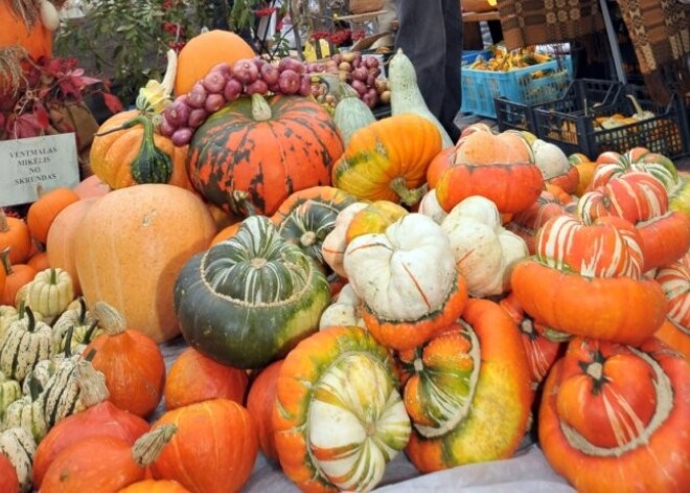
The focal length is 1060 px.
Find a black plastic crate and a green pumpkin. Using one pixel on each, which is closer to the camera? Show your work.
Black plastic crate: pixel (564, 105), depth: about 326.0 cm
Green pumpkin: pixel (249, 297), depth: about 150.0 cm
Compare the depths: 150.0 < 326.0
Answer: green pumpkin
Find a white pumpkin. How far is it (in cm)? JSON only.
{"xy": [403, 268], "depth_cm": 136.2}
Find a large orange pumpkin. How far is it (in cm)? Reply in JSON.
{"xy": [141, 251], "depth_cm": 183.8}
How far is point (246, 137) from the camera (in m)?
1.905
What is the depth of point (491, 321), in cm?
140.2
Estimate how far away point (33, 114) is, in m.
2.529
